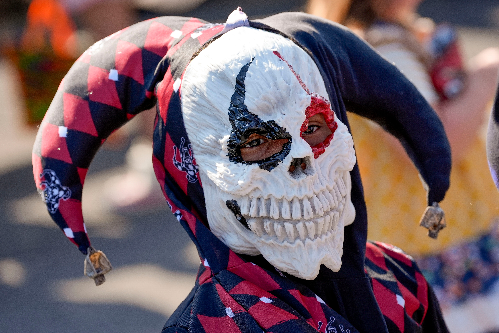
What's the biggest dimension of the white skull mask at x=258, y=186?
about 244 mm
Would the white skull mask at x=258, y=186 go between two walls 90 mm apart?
no
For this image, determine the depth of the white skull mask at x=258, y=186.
about 772 mm
